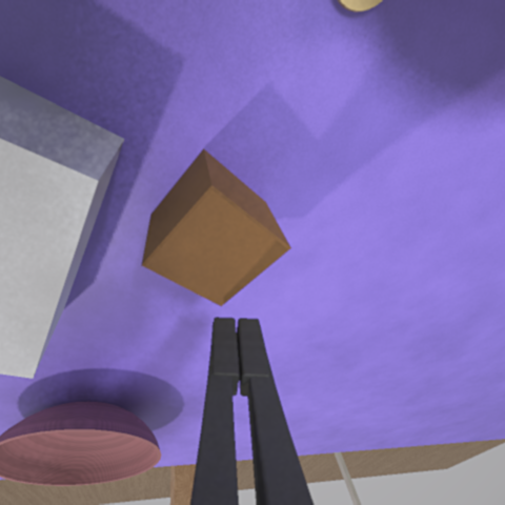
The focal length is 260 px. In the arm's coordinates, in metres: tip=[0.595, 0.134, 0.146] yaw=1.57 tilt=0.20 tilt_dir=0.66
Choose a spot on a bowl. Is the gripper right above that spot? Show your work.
Bowl: at (74, 448)
Going straight down, the gripper lands at: (221, 254)
Gap right in the image ≈ -0.143 m
Gap up in the image ≈ -0.234 m
Image right, in the arm's axes = (cos(yaw), sin(yaw)) = (cos(1.57), sin(1.57)) = (0.001, 1.000)
Image up, in the arm's axes = (-sin(yaw), cos(yaw)) = (-1.000, 0.001)
Move = gap right * image right + gap up * image up = -0.143 * (0.001, 1.000) + (-0.234) * (-1.000, 0.001) = (0.234, -0.143) m
New position = tip + move = (0.595, 0.134) + (0.234, -0.143) = (0.829, -0.009) m
Distance to move = sqrt(0.234^2 + (-0.143)^2) = 0.274 m
Lined up (within 0.02 m)? 0.274 >= 0.02, so no
